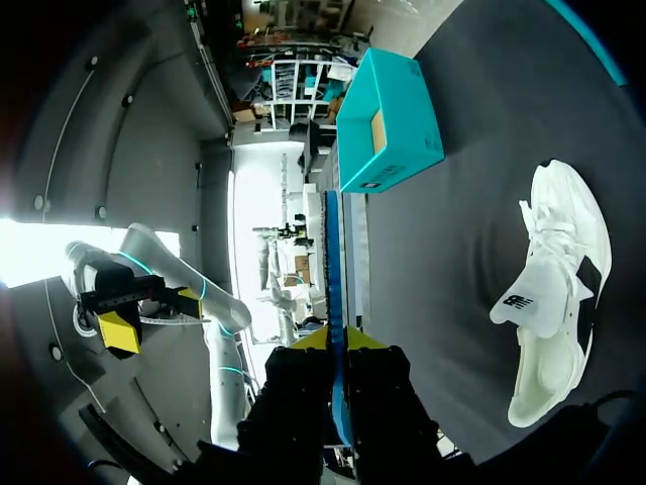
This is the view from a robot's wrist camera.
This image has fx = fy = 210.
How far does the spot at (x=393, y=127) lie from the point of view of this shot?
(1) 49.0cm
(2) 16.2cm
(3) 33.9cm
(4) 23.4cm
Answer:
(3) 33.9cm
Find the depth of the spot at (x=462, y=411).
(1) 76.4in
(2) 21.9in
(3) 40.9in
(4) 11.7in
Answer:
(4) 11.7in
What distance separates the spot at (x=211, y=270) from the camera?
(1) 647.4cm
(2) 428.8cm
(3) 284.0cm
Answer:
(2) 428.8cm
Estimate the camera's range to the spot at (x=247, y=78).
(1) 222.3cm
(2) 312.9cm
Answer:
(1) 222.3cm
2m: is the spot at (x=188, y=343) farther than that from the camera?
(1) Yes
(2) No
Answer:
(1) Yes
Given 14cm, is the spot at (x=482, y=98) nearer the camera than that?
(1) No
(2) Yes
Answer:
(1) No
